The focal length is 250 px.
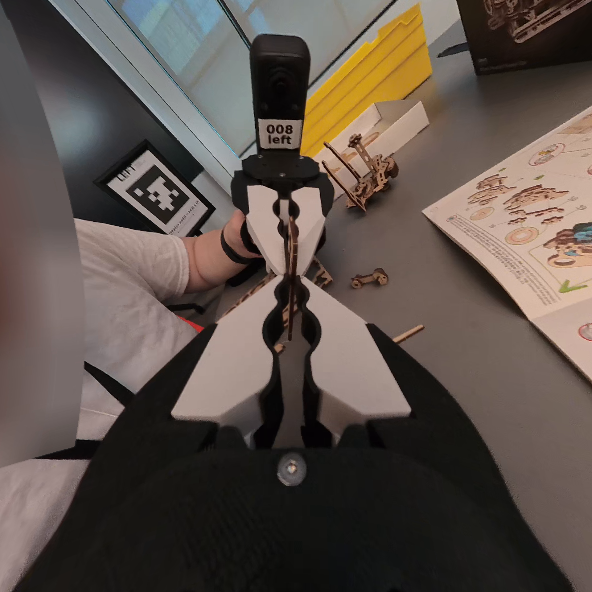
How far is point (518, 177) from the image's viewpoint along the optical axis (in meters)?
0.19

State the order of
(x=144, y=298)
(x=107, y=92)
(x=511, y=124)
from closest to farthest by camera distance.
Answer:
(x=511, y=124), (x=144, y=298), (x=107, y=92)

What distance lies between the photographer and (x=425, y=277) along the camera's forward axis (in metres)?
0.20

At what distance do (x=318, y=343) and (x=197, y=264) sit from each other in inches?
16.69

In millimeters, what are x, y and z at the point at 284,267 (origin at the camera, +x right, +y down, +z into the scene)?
(-7, -19, 162)

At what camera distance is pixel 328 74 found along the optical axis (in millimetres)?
2301

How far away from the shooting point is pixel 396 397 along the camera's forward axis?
68 mm

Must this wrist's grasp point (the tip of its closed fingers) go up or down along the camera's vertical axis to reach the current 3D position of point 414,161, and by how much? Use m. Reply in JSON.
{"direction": "up", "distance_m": 0.159}

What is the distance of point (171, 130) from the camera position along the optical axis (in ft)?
7.93

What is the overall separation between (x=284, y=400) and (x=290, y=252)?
131 mm

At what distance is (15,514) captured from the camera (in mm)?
186

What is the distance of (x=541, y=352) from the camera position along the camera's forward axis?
12.5 centimetres

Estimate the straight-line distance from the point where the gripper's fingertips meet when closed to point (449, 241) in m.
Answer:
0.14

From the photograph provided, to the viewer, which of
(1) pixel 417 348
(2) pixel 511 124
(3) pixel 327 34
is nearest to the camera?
(1) pixel 417 348

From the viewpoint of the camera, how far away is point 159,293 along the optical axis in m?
0.43

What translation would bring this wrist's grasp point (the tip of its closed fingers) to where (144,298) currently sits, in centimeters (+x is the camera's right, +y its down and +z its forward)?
(-21.8, 1.6, 20.8)

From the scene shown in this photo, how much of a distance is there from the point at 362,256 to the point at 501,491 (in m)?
0.24

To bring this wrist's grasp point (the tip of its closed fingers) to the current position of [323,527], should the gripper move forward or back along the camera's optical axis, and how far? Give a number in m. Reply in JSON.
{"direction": "back", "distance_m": 0.110}

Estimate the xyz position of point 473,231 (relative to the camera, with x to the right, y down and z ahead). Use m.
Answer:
(0.129, -0.047, 0.181)

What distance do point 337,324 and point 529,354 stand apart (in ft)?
0.36

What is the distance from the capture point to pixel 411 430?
6.1 cm

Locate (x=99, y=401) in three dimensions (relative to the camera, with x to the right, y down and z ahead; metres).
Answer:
(-0.205, 0.110, 0.260)

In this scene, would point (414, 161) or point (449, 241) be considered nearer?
point (449, 241)

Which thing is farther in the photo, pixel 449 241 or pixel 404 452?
pixel 449 241

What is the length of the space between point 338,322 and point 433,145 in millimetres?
331

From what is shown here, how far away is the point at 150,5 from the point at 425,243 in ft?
10.63

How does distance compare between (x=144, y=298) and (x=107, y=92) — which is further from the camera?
(x=107, y=92)
